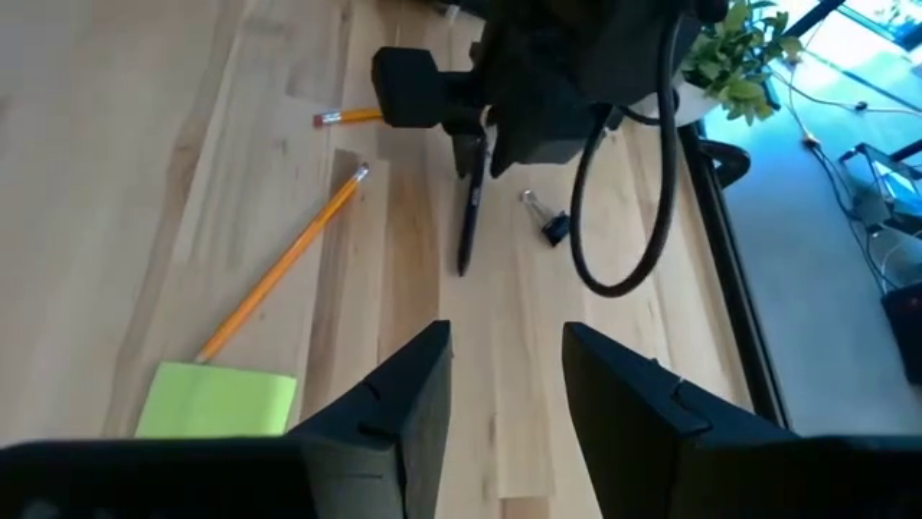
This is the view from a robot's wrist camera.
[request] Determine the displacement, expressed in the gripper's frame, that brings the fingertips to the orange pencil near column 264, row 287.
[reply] left 14.3 centimetres, then down 6.5 centimetres, then forward 17.7 centimetres
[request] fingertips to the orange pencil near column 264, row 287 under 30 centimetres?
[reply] yes
